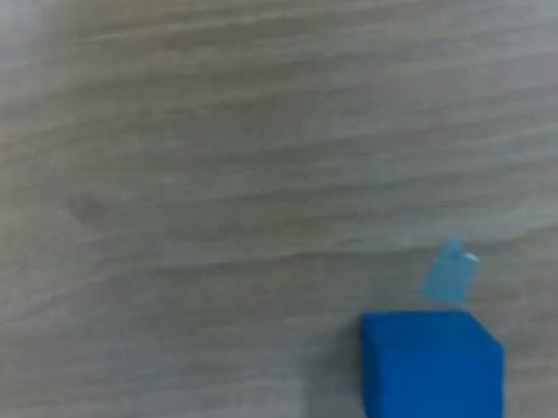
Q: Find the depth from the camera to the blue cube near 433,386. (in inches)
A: 5.6 inches
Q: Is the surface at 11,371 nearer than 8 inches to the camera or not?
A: yes
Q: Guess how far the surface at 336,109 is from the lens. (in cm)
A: 15.8 centimetres
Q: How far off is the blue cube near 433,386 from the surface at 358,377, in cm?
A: 3.0 centimetres
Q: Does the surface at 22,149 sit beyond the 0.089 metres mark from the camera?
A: yes
